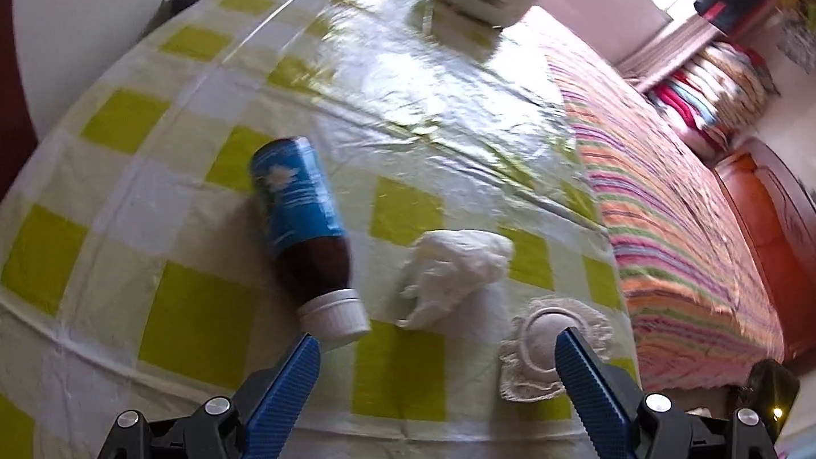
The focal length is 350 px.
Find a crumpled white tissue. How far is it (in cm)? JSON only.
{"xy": [452, 269], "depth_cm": 20.0}
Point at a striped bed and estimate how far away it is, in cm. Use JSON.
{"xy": [677, 218], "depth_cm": 62.9}
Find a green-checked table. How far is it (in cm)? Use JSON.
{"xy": [392, 377], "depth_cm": 18.4}
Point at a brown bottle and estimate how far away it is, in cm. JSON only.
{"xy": [304, 235], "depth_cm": 15.6}
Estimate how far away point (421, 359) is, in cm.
19.9
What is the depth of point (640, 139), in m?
0.805
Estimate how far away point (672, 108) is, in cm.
216.1
